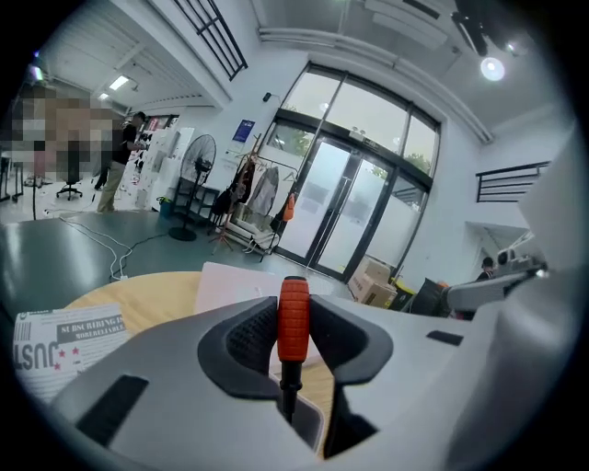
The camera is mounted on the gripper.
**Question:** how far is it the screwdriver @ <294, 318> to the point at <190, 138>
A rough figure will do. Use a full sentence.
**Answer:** A straight line from the screwdriver @ <294, 318> to the point at <190, 138> would be 10 ft long.

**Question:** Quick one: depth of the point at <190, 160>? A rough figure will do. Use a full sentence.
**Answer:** Measured from the camera, the point at <190, 160> is 6 ft away.

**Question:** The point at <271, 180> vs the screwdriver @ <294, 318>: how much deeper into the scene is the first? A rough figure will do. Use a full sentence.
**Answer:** The offset in depth of the point at <271, 180> relative to the screwdriver @ <294, 318> is 7 ft.

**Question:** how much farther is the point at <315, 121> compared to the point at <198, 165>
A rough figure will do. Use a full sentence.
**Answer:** Taking the point at <198, 165> as the reference, the point at <315, 121> is farther away by 2 ft.

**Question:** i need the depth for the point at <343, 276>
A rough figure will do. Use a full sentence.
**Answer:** The estimated depth of the point at <343, 276> from the camera is 8 ft.

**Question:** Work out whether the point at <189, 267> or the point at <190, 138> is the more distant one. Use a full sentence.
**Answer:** Between the point at <189, 267> and the point at <190, 138>, the greater distance from the camera belongs to the point at <190, 138>.

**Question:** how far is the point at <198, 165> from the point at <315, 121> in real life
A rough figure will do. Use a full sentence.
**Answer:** The actual distance between the point at <315, 121> and the point at <198, 165> is close to 7 ft.

